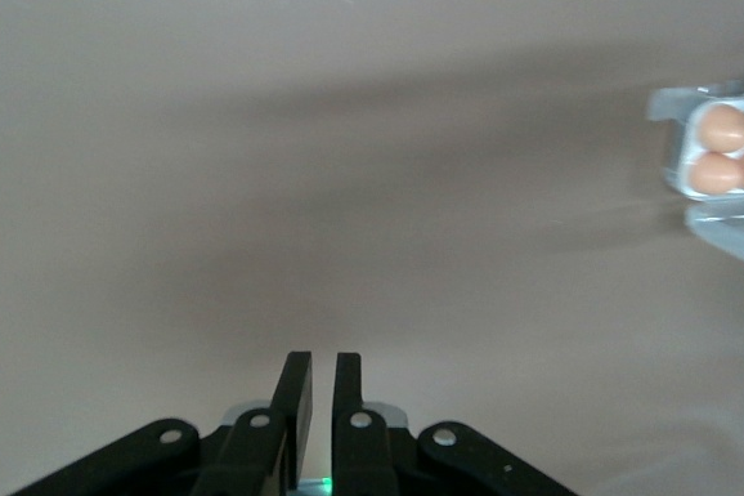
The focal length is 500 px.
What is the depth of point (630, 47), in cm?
46.4
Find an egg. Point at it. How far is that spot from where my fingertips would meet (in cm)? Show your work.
Where the fingertips would meet: at (324, 382), depth ≈ 16.4 cm
Egg: at (727, 129), depth ≈ 45.1 cm
Forward = object depth - fingertip depth = 45.1 - 16.4 = 28.7 cm
Right of the fingertips ≈ 35.0 cm
Down from the fingertips ≈ -12.1 cm
Distance = sqrt(forward^2 + right^2 + down^2) = sqrt(28.7^2 + 35.0^2 + (-12.1)^2) = 46.9 cm
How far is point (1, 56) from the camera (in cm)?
43.0
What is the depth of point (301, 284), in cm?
53.1
